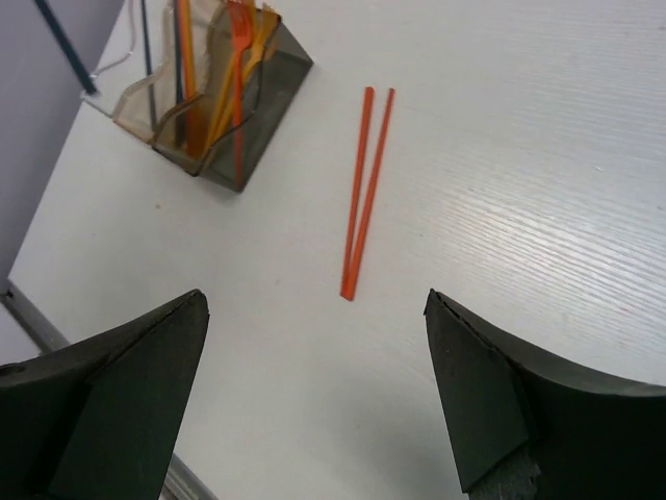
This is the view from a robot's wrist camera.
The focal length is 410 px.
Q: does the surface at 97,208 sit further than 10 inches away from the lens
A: Yes.
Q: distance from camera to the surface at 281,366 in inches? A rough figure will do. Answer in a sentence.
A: It's roughly 14 inches from the lens.
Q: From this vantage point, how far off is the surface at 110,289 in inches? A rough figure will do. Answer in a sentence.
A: The depth is 19 inches.
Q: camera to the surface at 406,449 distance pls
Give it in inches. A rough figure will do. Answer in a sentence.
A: I'd estimate 12 inches.
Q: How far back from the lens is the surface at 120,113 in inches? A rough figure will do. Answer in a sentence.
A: That's 17 inches.
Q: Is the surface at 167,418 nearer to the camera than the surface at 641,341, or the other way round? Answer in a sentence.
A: The closer one is the surface at 167,418.
